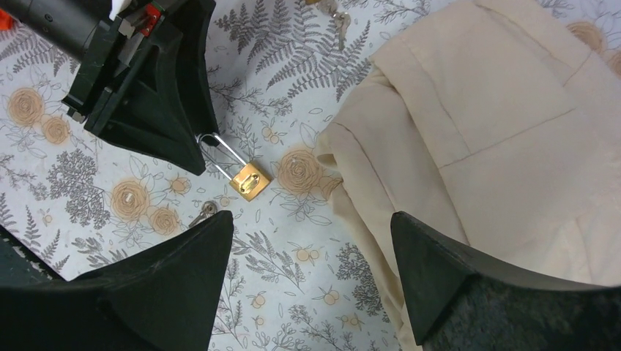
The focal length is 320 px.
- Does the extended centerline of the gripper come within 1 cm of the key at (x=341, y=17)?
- no
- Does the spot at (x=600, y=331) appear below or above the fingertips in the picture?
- The spot at (x=600, y=331) appears below the fingertips in the picture.
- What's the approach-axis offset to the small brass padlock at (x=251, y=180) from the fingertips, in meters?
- The small brass padlock at (x=251, y=180) is 0.101 m ahead.
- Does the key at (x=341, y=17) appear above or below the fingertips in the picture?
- In the picture, the key at (x=341, y=17) is above the fingertips.
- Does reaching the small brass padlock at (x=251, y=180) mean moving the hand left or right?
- My answer: left.
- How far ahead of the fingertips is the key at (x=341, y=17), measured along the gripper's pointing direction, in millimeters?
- 216 mm ahead.
